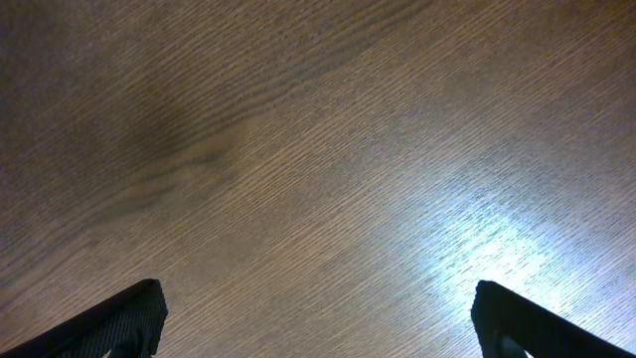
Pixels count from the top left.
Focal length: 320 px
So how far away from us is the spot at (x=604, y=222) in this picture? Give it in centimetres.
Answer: 22.8 centimetres
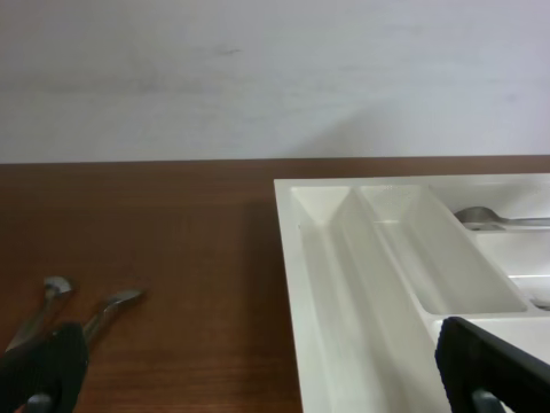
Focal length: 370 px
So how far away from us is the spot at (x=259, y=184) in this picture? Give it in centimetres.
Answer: 54.2 centimetres
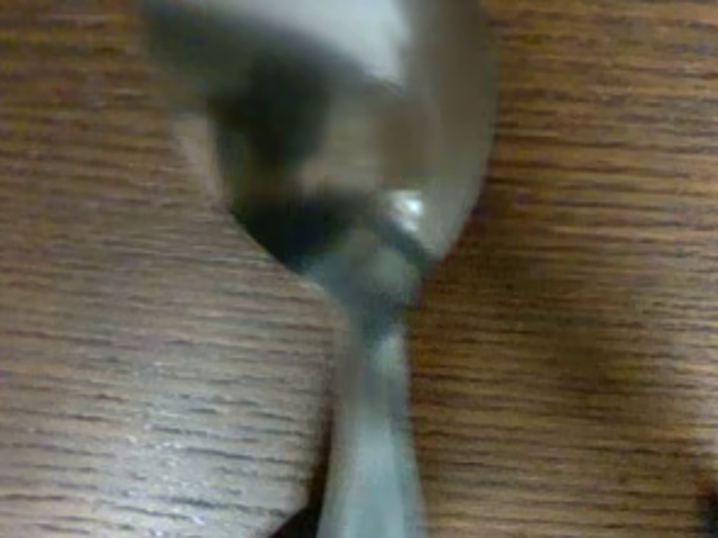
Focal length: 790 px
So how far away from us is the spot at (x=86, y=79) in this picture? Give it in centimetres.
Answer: 8.0 centimetres
